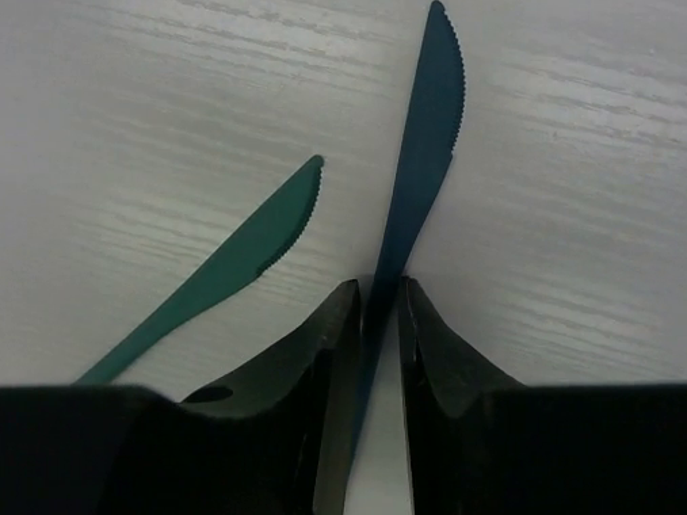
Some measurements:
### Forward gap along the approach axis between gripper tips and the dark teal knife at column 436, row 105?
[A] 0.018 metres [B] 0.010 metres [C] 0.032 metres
[C]

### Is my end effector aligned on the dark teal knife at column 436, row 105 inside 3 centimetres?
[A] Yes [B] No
[B]

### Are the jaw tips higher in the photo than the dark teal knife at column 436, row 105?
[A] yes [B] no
[B]

